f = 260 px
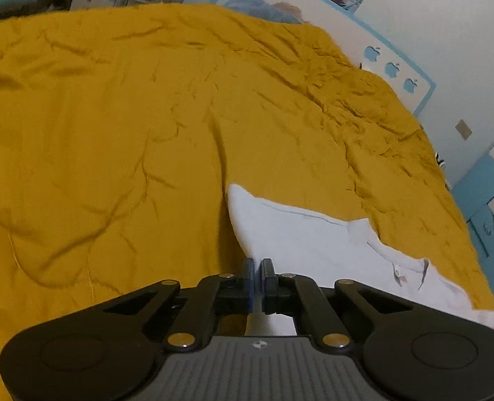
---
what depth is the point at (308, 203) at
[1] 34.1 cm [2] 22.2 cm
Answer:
1
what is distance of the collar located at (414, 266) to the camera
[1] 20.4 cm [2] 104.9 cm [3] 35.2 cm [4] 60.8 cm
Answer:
3
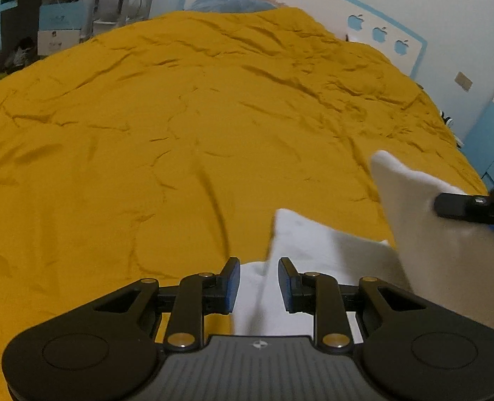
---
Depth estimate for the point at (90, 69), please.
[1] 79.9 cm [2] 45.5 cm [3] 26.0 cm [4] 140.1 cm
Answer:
2
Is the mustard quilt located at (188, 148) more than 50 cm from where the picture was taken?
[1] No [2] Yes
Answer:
1
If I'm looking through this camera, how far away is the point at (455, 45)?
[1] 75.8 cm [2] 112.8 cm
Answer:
2
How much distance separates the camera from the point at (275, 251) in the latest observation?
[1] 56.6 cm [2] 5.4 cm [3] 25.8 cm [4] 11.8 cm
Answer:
3
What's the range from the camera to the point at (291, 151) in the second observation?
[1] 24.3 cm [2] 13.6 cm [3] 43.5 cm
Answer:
3
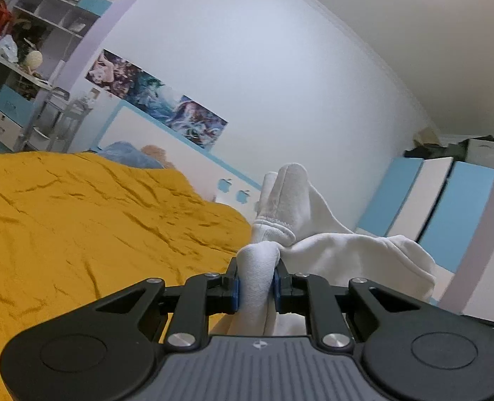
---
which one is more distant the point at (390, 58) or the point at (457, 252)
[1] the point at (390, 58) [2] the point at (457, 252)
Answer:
1
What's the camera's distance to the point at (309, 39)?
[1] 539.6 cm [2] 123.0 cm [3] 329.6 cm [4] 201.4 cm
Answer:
4
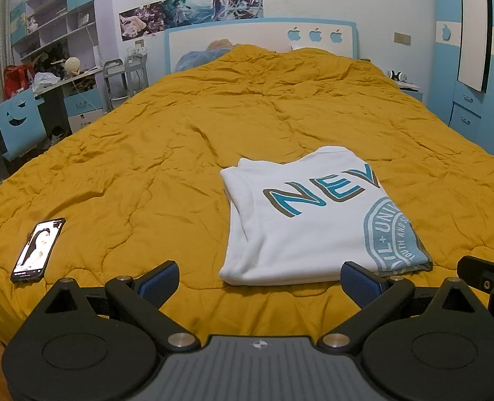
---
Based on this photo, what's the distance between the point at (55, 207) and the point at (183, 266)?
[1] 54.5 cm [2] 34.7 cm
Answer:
2
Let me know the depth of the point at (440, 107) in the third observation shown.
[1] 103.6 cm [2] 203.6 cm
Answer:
2
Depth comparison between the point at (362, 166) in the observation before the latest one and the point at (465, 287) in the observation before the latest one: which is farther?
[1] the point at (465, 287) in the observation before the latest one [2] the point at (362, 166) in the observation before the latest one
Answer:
2
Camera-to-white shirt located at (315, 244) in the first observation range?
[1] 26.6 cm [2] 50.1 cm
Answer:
1
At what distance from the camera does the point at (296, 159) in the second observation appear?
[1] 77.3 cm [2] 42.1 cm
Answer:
2
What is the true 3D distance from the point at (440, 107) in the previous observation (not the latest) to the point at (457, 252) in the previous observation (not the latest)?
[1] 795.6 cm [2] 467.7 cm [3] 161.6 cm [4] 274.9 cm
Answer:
3
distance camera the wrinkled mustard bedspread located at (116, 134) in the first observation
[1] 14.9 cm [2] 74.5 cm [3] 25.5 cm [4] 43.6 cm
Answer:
3
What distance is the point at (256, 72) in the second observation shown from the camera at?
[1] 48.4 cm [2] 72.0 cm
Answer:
2
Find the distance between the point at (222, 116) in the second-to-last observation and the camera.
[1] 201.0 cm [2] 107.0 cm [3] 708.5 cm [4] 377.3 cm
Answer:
1
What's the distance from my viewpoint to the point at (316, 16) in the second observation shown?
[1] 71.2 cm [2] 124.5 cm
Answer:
2
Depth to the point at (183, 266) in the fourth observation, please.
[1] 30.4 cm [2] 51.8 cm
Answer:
1
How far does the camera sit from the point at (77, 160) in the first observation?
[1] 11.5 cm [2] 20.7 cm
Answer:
2
